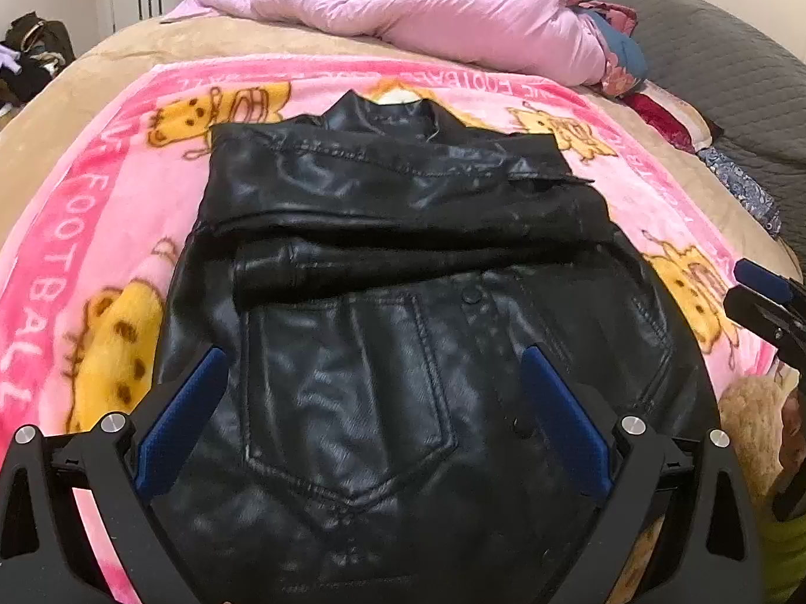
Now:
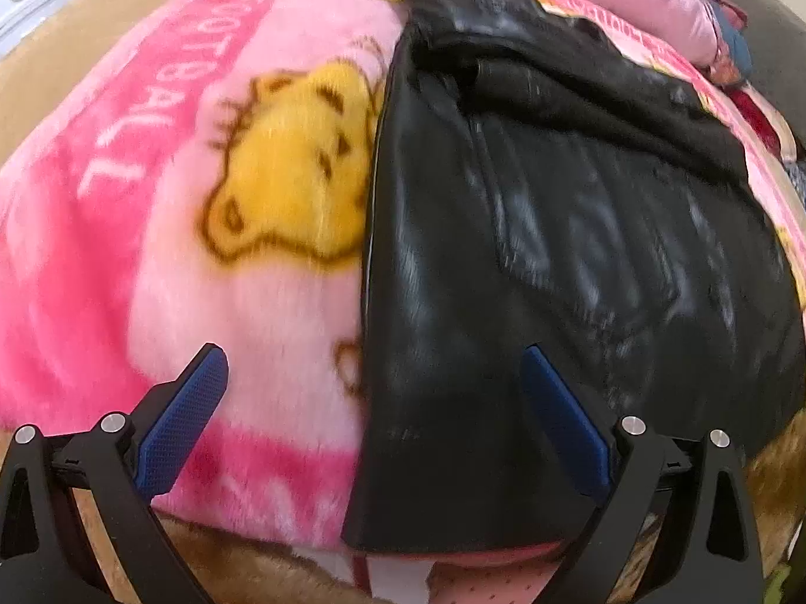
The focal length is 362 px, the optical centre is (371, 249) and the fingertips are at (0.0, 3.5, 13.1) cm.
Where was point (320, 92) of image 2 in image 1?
[117, 327]
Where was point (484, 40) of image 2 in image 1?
[255, 221]
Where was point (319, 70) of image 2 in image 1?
[126, 289]
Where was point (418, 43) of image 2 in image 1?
[203, 236]
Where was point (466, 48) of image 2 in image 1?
[242, 232]
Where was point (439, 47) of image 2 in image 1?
[222, 234]
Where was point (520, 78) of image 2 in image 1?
[282, 262]
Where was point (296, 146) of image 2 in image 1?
[102, 384]
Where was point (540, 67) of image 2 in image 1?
[313, 234]
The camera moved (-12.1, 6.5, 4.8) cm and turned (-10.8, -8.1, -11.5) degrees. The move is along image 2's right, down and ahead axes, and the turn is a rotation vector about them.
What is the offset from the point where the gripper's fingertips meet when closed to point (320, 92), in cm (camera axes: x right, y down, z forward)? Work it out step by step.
In image 1: (117, 327)
Lens distortion: too large to triangulate
Estimated depth: about 17.9 cm
Right of the camera: about -2.7 cm
Down from the camera: about -8.4 cm
Offset = (right, down, depth) - fingertips = (-2.7, -8.4, 17.9) - (0.0, 3.5, 13.1) = (-2.7, -11.9, 4.8) cm
Would closing now pinch that exact spot? no
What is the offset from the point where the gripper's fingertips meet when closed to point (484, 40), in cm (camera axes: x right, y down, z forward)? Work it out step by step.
In image 1: (255, 221)
Lens distortion: too large to triangulate
Estimated depth: about 21.7 cm
Right of the camera: about 8.0 cm
Down from the camera: about -14.9 cm
Offset = (right, down, depth) - fingertips = (8.0, -14.9, 21.7) - (0.0, 3.5, 13.1) = (8.0, -18.4, 8.6) cm
Would closing now pinch that exact spot? no
